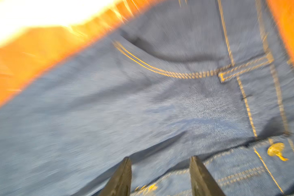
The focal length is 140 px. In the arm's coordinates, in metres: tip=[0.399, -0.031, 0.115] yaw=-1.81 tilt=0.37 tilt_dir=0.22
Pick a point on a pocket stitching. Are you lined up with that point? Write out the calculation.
Pocket stitching: at (163, 72)
Going straight down, the gripper lands at: (173, 115)
Gap right in the picture ≈ -0.014 m
Gap up in the picture ≈ 0.055 m
Picture right, in the arm's axes = (cos(yaw), sin(yaw)) = (cos(-1.81), sin(-1.81)) = (-0.237, -0.972)
Picture up, in the arm's axes = (-sin(yaw), cos(yaw)) = (0.972, -0.237)
Move = gap right × picture right + gap up × picture up = -0.014 × (-0.237, -0.972) + 0.055 × (0.972, -0.237) = (0.057, 0.001) m
New position = tip + move = (0.399, -0.031) + (0.057, 0.001) = (0.456, -0.030) m
Length of the move = √(0.057² + 0.001²) = 0.057 m
Lined up (within 0.02 m)? 0.057 ≥ 0.02, so no
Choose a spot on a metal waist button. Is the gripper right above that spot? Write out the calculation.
Metal waist button: at (276, 149)
Going straight down, the gripper lands at: (173, 115)
Gap right in the picture ≈ 0.131 m
Gap up in the picture ≈ -0.036 m
Picture right, in the arm's axes = (cos(yaw), sin(yaw)) = (cos(-1.81), sin(-1.81)) = (-0.237, -0.972)
Picture up, in the arm's axes = (-sin(yaw), cos(yaw)) = (0.972, -0.237)
Move = gap right × picture right + gap up × picture up = 0.131 × (-0.237, -0.972) + (-0.036) × (0.972, -0.237) = (-0.066, -0.119) m
New position = tip + move = (0.399, -0.031) + (-0.066, -0.119) = (0.333, -0.150) m
Length of the move = √((-0.066)² + (-0.119)²) = 0.136 m
Lined up (within 0.02 m)? 0.136 ≥ 0.02, so no
